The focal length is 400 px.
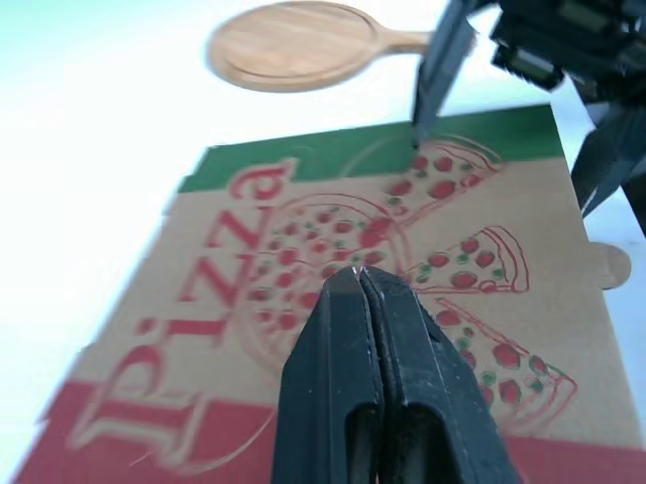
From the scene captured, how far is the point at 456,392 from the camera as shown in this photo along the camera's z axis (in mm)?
60

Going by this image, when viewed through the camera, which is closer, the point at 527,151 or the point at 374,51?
the point at 527,151

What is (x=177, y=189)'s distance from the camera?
252 mm

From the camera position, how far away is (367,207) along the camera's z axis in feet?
0.622

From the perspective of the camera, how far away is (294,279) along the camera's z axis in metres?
0.174

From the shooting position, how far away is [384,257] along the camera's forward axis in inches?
6.56

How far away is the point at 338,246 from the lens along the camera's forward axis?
179mm

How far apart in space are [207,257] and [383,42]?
0.270 metres

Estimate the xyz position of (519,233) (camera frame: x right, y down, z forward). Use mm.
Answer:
(75, -4, 154)

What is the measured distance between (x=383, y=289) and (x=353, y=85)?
0.282 m

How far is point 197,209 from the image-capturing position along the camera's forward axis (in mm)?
229

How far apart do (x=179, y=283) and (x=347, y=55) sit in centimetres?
26.3

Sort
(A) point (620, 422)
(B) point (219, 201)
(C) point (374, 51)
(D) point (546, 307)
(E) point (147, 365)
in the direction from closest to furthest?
(A) point (620, 422) < (D) point (546, 307) < (E) point (147, 365) < (B) point (219, 201) < (C) point (374, 51)

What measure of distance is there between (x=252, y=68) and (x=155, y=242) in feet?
0.722

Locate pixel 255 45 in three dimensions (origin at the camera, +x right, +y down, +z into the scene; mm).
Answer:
(-68, -195, 394)

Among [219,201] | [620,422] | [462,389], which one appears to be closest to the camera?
[462,389]

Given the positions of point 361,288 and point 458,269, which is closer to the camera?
point 361,288

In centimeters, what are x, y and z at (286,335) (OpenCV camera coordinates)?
(-1.5, 3.6, 15.6)

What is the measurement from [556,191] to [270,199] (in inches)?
5.30

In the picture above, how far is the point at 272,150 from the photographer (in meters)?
0.245

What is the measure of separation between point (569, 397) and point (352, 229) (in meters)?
0.104

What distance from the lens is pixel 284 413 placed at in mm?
60

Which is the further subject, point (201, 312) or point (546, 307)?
point (201, 312)
